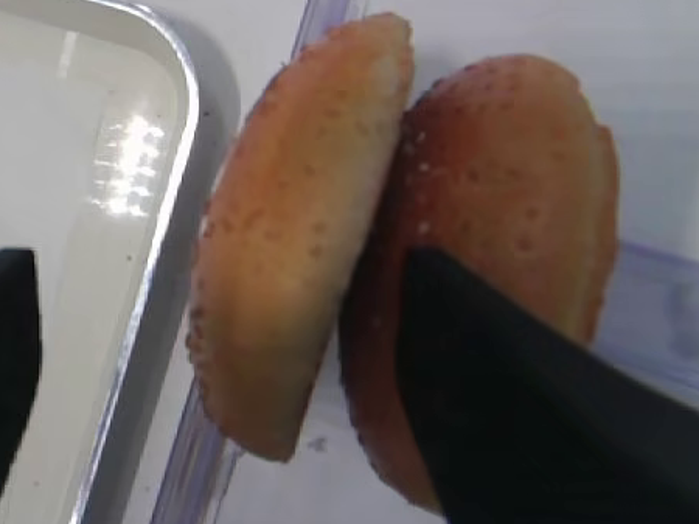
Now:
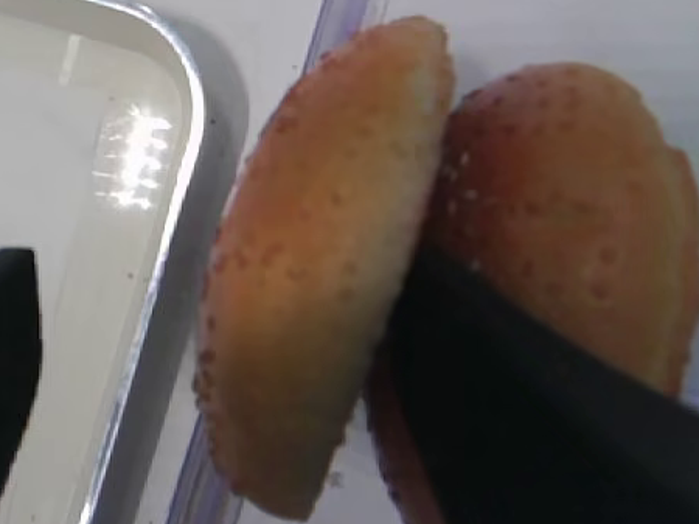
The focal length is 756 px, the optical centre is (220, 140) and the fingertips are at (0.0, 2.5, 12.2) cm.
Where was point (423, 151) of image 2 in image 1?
[384, 129]
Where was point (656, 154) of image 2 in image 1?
[582, 129]
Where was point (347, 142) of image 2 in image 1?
[319, 122]
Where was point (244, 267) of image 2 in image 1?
[229, 231]
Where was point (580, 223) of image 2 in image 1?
[511, 187]
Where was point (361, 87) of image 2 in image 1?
[332, 75]
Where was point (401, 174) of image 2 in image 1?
[365, 149]
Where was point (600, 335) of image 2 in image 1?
[525, 281]
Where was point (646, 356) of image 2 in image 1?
[565, 301]
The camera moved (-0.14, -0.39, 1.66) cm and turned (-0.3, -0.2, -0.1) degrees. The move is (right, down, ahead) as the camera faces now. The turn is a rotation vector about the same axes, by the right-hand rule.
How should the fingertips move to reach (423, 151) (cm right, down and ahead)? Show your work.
Same point in image 1: (384, 129)
Lens distortion: small
Corrected for the turn = (384, 129) rotated by (0.3, 0.2, 0.1) degrees = (387, 125)
Shift in x = 387 - 423 = -36 px
Pixels from centre = 387 - 220 = 167 px
Depth = (focal length × move right - pixels from centre × move ahead) / shift = (756 × (-0.14) - 167 × 1.66) / (-36) = (-105.84 - 277.22) / (-36) = -383.06 / (-36) = 10.6 cm
Right of the camera = (x - centre x) × depth / focal length = (423 - 220) × 10.6 / 756 = 2.8 cm
Down from the camera = (y - centre y) × depth / focal length = (151 - 140) × 10.6 / 756 = 0.2 cm
Offset = (right, down, depth) - fingertips = (2.8, 0.2, 10.6) - (0.0, 2.5, 12.2) = (2.8, -2.3, -1.6) cm
Between the fingers? no
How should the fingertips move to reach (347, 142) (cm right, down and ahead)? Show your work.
Same point in image 1: (319, 122)
Lens distortion: small
Corrected for the turn = (319, 122) rotated by (0.3, 0.2, 0.1) degrees = (322, 118)
Shift in x = 322 - 347 = -25 px
Pixels from centre = 322 - 220 = 102 px
Depth = (focal length × move right - pixels from centre × move ahead) / shift = (756 × (-0.14) - 102 × 1.66) / (-25) = (-105.84 - 169.32) / (-25) = -275.16 / (-25) = 11.0 cm
Right of the camera = (x - centre x) × depth / focal length = (347 - 220) × 11.0 / 756 = 1.8 cm
Down from the camera = (y - centre y) × depth / focal length = (142 - 140) × 11.0 / 756 = 0.0 cm
Offset = (right, down, depth) - fingertips = (1.8, 0.0, 11.0) - (0.0, 2.5, 12.2) = (1.8, -2.5, -1.2) cm
Between the fingers? no
